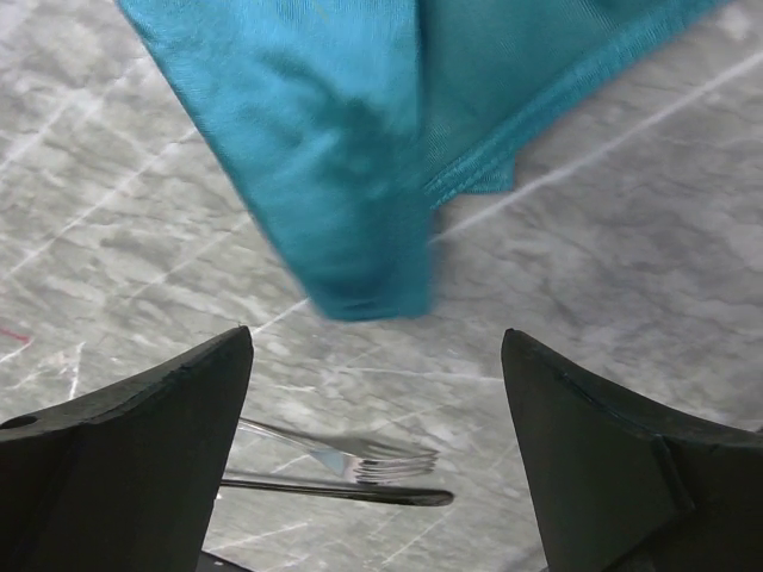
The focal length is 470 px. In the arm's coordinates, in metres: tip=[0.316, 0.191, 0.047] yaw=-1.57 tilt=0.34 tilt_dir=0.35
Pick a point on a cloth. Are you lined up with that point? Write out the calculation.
Cloth: pixel (348, 116)
Spot straight below the gripper: (387, 288)
Gap right in the picture ≈ -0.010 m
Gap up in the picture ≈ 0.063 m
Picture right, in the arm's axes = (cos(yaw), sin(yaw)) = (cos(-1.57), sin(-1.57)) = (0.001, -1.000)
Picture up, in the arm's axes = (-sin(yaw), cos(yaw)) = (1.000, 0.001)
Move = gap right * picture right + gap up * picture up = -0.010 * (0.001, -1.000) + 0.063 * (1.000, 0.001) = (0.063, 0.010) m
New position = tip + move = (0.316, 0.191) + (0.063, 0.010) = (0.379, 0.201) m
Distance to move = sqrt(0.063^2 + 0.010^2) = 0.064 m
Lined up (within 0.02 m)? 0.064 >= 0.02, so no
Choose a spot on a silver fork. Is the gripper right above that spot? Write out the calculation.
Silver fork: pixel (364, 461)
Spot straight below the gripper: (387, 288)
Gap right in the picture ≈ -0.013 m
Gap up in the picture ≈ -0.110 m
Picture right, in the arm's axes = (cos(yaw), sin(yaw)) = (cos(-1.57), sin(-1.57)) = (0.001, -1.000)
Picture up, in the arm's axes = (-sin(yaw), cos(yaw)) = (1.000, 0.001)
Move = gap right * picture right + gap up * picture up = -0.013 * (0.001, -1.000) + (-0.110) * (1.000, 0.001) = (-0.110, 0.013) m
New position = tip + move = (0.316, 0.191) + (-0.110, 0.013) = (0.206, 0.204) m
Distance to move = sqrt((-0.110)^2 + 0.013^2) = 0.111 m
Lined up (within 0.02 m)? 0.111 >= 0.02, so no
